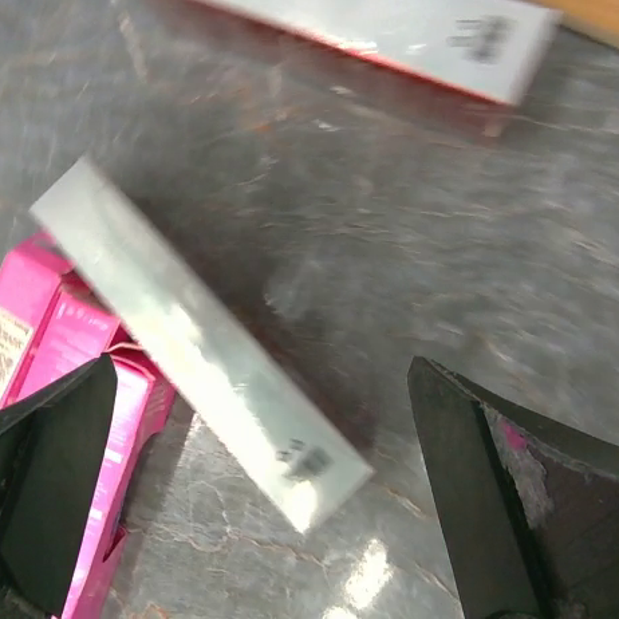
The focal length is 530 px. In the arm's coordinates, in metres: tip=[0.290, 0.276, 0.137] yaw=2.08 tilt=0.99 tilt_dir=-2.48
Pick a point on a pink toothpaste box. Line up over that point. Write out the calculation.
Pink toothpaste box: at (43, 324)
Where the gripper would land: (319, 364)
Error right in the image ≈ -0.144 m
Error up in the image ≈ 0.022 m
Image right, in the arm's axes = (cos(yaw), sin(yaw)) = (cos(2.08), sin(2.08)) = (-0.487, 0.873)
Image up, in the arm's axes = (-sin(yaw), cos(yaw)) = (-0.873, -0.487)
Move = error right · image right + error up · image up = -0.144 · (-0.487, 0.873) + 0.022 · (-0.873, -0.487) = (0.051, -0.136) m
Target = tip + move = (0.290, 0.276) + (0.051, -0.136) = (0.341, 0.140) m
Distance to move = √(0.051² + (-0.136)²) = 0.145 m
Lined up before the move (within 0.02 m)? 0.145 ≥ 0.02, so no
